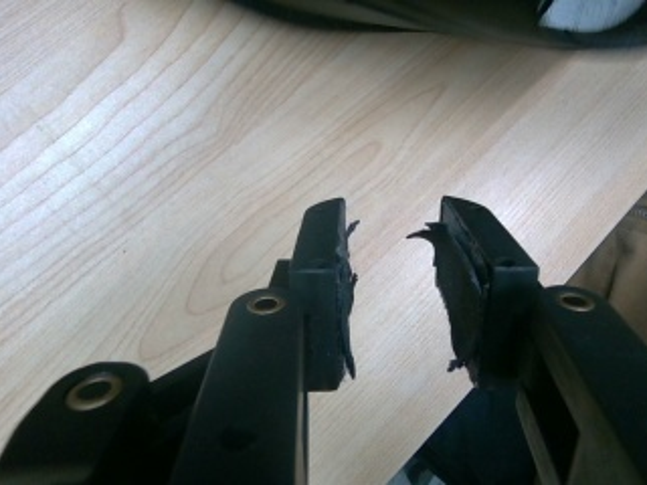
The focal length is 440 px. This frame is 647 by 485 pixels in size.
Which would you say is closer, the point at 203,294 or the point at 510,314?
the point at 510,314

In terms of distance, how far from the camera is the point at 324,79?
0.225m

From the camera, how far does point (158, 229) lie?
21.4 centimetres

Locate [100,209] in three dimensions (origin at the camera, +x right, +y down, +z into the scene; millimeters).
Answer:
(-103, -15, 212)

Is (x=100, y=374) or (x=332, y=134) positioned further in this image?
(x=332, y=134)

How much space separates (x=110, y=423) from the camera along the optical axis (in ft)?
0.182

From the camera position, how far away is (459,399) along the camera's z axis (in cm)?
22.4

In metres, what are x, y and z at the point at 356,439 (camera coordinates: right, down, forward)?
(0.017, 0.098, 0.218)

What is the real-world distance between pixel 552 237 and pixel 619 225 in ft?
0.272

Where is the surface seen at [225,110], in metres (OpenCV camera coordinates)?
(-0.047, -0.065, 0.220)

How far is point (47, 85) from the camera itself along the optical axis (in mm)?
213

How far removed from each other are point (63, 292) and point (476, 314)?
0.193 m

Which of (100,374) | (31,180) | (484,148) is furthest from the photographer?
(484,148)

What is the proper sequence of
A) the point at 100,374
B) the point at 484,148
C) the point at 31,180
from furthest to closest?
the point at 484,148, the point at 31,180, the point at 100,374

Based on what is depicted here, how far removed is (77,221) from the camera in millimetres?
211

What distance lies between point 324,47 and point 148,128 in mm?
96

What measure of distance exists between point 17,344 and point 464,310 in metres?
0.204

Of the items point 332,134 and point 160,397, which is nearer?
point 160,397

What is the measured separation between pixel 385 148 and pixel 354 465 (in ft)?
0.529

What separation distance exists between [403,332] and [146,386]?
17.4 centimetres

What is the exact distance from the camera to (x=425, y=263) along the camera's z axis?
0.740 feet

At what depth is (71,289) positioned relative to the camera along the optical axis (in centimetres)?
21.0

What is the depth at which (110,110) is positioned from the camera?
21.5 cm
